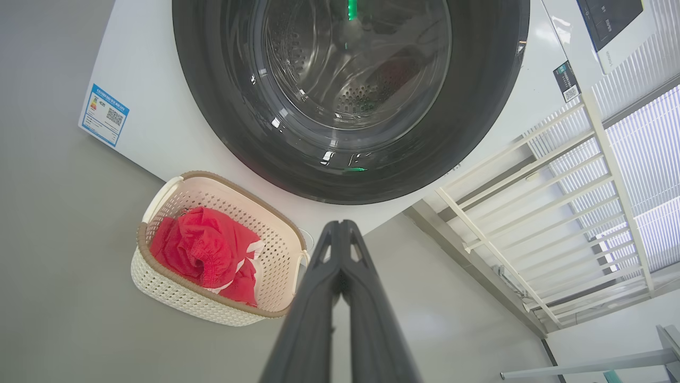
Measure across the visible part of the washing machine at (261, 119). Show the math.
Real span ≈ 84.3 cm
Opposite edges: (79, 119), (540, 119)
Span in pixels = 540 - 79 = 461 px
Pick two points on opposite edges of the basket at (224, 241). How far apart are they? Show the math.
Real span ≈ 23.9 cm
Opposite edges: (192, 314), (247, 191)
Span in pixels = sqrt((247 - 192)^2 + (314 - 191)^2) = 135 px
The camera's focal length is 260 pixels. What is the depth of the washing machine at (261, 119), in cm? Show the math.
Depth = focal length * real span / span in pixels = 260 * 84.3 / 461 = 47.5 cm
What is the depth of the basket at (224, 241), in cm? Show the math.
Depth = focal length * real span / span in pixels = 260 * 23.9 / 135 = 46.0 cm
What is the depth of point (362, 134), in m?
0.471
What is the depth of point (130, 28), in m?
0.371
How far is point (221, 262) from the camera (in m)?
0.389
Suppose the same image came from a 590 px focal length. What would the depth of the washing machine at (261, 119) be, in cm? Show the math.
Depth = focal length * real span / span in pixels = 590 * 84.3 / 461 = 107.9 cm
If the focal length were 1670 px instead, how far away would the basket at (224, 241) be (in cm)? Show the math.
Depth = focal length * real span / span in pixels = 1670 * 23.9 / 135 = 295.7 cm
